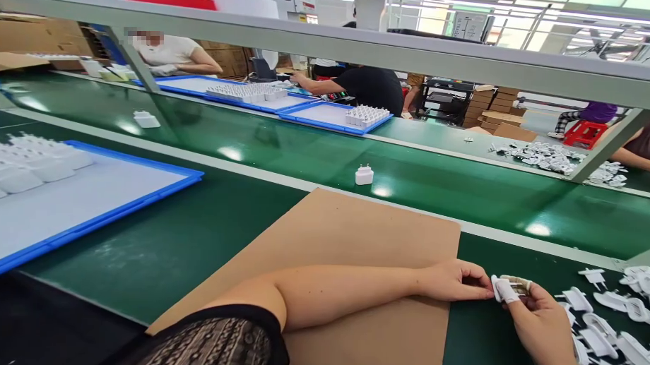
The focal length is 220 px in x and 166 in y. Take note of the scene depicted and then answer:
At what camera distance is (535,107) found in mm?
2524

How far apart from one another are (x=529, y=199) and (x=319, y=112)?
39.85 inches

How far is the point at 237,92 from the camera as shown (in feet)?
4.188

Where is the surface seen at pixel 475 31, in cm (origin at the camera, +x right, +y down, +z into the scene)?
(155.9, -220.7, 186.1)

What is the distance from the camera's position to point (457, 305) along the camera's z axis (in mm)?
324

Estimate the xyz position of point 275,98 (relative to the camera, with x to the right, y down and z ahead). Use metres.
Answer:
(-0.254, -0.612, 1.332)

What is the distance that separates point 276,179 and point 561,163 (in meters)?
1.013

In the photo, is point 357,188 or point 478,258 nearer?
point 478,258

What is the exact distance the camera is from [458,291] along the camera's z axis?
29.9cm

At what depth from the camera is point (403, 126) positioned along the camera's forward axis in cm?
109.8

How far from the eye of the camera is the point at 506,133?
4.129 feet

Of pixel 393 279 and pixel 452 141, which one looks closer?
pixel 393 279

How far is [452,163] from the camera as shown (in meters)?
0.705

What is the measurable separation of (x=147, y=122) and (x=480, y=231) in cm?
116.6

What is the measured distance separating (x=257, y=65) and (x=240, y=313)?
1.757 metres

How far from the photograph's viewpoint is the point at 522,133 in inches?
47.13

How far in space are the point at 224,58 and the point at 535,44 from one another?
17.707 ft

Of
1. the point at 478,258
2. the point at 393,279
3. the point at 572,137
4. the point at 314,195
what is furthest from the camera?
the point at 572,137

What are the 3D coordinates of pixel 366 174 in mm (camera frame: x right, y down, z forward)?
(115, -29, 617)

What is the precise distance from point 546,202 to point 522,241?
28.9 centimetres

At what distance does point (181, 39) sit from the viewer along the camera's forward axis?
160.7 cm

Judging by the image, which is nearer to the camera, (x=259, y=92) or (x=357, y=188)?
(x=357, y=188)

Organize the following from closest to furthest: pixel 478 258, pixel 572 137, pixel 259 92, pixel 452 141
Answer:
pixel 478 258 < pixel 452 141 < pixel 259 92 < pixel 572 137
